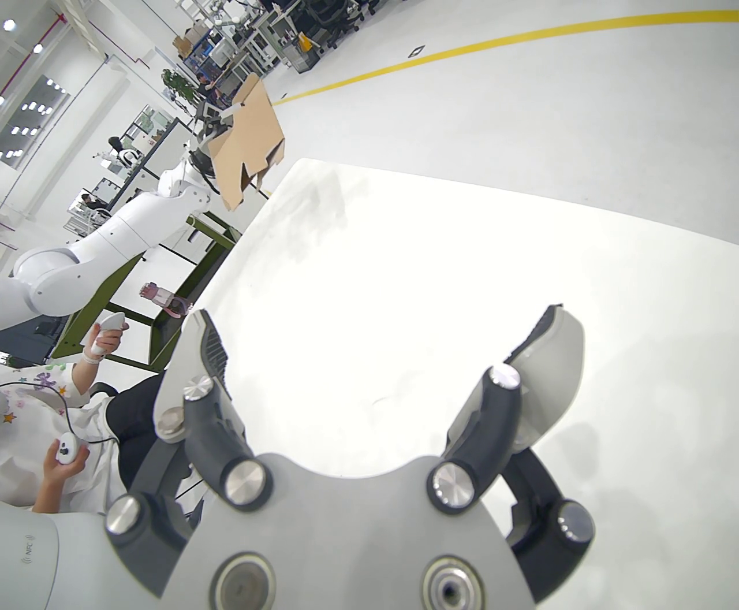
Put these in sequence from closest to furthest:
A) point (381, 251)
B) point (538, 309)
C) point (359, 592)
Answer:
1. point (359, 592)
2. point (538, 309)
3. point (381, 251)

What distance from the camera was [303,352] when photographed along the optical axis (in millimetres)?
434

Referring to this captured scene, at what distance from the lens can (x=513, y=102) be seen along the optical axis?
4.208ft

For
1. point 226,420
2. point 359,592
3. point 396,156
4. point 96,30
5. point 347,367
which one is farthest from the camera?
point 96,30

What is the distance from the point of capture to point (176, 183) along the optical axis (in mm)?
541

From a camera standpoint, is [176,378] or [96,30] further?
[96,30]

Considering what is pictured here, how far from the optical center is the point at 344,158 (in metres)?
2.01

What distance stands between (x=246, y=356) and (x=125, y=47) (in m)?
7.42

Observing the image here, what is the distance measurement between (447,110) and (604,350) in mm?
1797

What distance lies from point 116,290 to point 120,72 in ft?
22.05

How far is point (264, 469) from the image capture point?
0.06 meters

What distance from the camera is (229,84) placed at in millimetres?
4477

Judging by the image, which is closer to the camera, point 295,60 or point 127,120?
point 295,60

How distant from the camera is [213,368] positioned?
93mm

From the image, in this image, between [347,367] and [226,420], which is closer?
[226,420]

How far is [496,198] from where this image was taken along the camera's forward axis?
0.34m

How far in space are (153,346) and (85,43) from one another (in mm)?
7130

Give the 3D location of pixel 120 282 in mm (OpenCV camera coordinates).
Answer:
(-804, -45, 890)

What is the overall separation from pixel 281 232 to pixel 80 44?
756.3 cm

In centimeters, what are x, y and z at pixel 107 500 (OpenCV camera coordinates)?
(-64.1, 52.1, 63.5)

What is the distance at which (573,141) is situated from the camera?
39.40 inches

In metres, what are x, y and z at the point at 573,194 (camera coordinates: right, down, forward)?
(0.757, -0.359, 0.911)

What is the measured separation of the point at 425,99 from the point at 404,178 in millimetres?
1747
